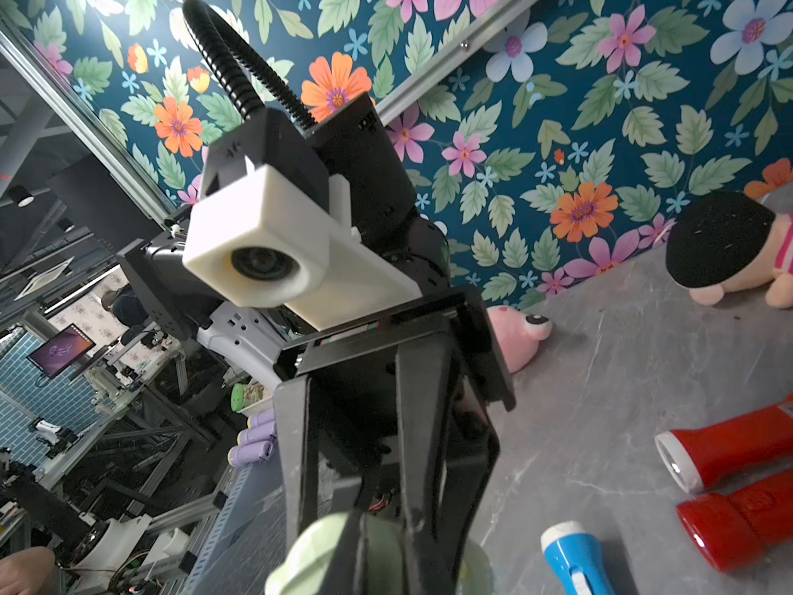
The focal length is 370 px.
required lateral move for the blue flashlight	Right.
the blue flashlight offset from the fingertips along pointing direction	5.3 inches.
